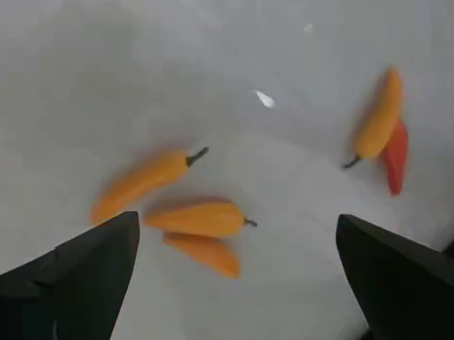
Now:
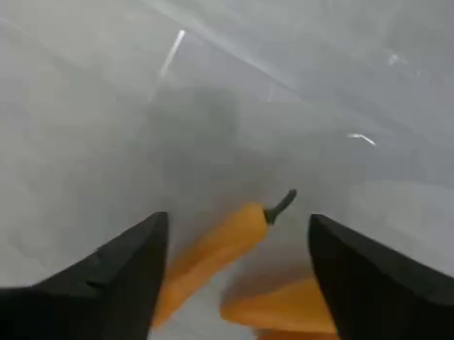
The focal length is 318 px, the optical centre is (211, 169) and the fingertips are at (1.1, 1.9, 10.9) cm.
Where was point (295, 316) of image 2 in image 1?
[196, 224]
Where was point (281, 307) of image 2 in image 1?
[189, 219]
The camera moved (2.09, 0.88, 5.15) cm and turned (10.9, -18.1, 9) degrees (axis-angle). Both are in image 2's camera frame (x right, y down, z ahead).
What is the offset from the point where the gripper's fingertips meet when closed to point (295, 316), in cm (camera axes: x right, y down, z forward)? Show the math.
Match in image 1: (196, 224)
Lens distortion: small
Without the rotation = (196, 224) rotated by (-10.9, 18.1, -9) degrees = (316, 287)
Shift in y = 287 − 316 = -29 px
Pixels from centre = 287 − 169 = 118 px
Depth = (focal length × move down − pixels from centre × move ahead) ÷ shift = (318 × 0.88 − 118 × 5.15) ÷ (-29) = (279.84 − 607.7) ÷ (-29) = -327.86 ÷ (-29) = 11.3 cm
Right of the camera = (x − centre x) × depth ÷ focal length = (295 − 211) × 11.3 ÷ 318 = 3.0 cm
Down from the camera = (y − centre y) × depth ÷ focal length = (316 − 169) × 11.3 ÷ 318 = 5.2 cm
From the fingertips = (right, down, depth) − fingertips = (3.0, 5.2, 11.3) − (1.1, 1.9, 10.9) = (1.9, 3.3, 0.4) cm
Is that point where the fingertips would close? no
